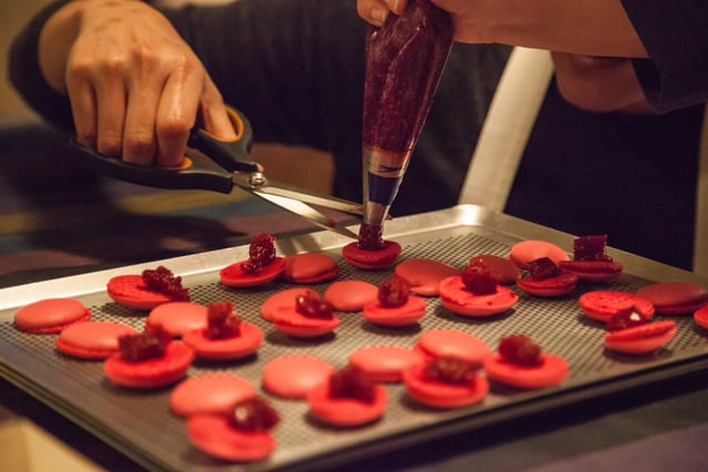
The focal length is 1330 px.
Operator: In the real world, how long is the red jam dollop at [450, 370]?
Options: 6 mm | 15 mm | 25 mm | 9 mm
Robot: 25 mm
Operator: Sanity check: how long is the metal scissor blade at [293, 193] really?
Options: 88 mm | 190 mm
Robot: 88 mm
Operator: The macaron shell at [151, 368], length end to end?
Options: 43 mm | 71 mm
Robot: 43 mm
